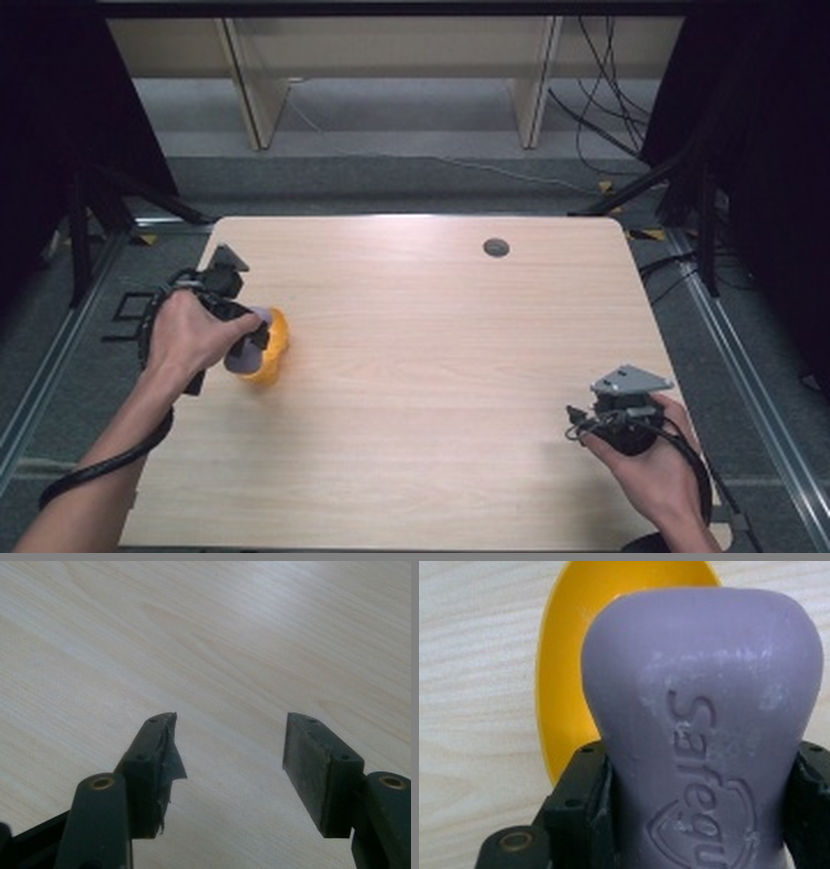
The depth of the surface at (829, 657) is 20.3cm.
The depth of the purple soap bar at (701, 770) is 7.6cm.
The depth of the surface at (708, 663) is 7.1cm.
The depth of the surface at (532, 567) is 21.3cm.
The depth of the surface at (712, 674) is 7.1cm.
